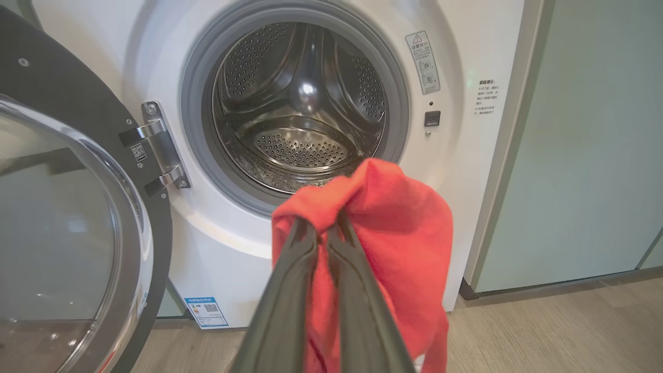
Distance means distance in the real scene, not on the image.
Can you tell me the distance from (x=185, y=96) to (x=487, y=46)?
39.6 cm

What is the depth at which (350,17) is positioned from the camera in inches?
11.90

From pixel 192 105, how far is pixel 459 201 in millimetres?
433

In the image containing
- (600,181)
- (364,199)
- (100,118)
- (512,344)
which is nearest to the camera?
(364,199)

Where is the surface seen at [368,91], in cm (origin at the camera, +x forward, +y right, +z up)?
(35.3, 5.2, 11.9)

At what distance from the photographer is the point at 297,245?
3.22 inches

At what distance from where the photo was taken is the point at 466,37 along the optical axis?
30.2 centimetres

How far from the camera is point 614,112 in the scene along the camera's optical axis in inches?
14.30

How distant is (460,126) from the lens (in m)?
0.36

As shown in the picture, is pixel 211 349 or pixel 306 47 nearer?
pixel 306 47

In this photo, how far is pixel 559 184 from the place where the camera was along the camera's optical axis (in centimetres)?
42.1

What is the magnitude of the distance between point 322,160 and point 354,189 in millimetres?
313

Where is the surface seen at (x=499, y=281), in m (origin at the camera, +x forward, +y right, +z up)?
(0.535, 0.361, -0.220)

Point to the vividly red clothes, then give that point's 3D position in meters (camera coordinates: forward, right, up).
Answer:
[399,228], at (0.109, 0.029, -0.021)

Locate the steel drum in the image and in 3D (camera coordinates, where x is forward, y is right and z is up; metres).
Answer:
[300,104], at (0.369, -0.042, 0.107)

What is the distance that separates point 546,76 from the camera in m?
0.33

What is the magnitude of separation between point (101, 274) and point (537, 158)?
0.64 metres

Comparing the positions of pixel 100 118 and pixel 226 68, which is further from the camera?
pixel 226 68

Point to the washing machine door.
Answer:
(62, 233)

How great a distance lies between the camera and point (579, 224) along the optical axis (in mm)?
469
